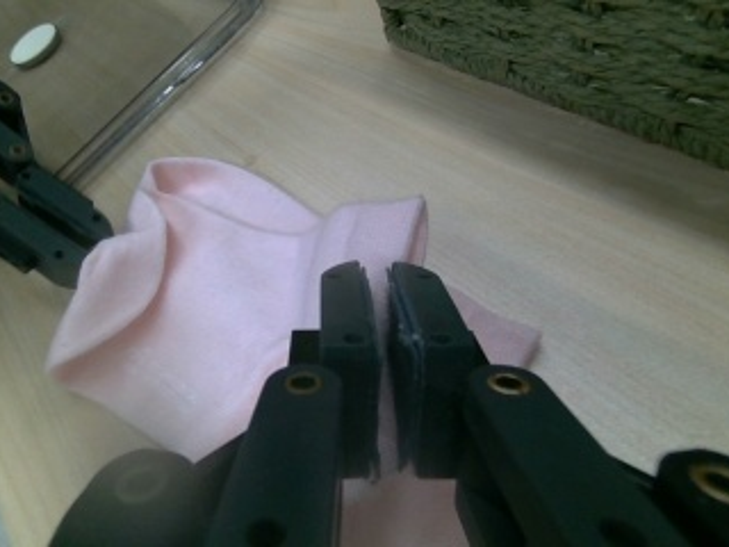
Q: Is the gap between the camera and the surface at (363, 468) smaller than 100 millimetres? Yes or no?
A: Yes
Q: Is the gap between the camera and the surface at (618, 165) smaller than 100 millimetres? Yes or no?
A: No
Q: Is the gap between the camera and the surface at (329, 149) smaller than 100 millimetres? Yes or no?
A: No
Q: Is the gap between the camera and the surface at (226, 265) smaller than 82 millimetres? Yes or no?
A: No
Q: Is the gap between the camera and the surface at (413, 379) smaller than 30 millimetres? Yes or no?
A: No
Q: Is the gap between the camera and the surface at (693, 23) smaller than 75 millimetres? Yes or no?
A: No
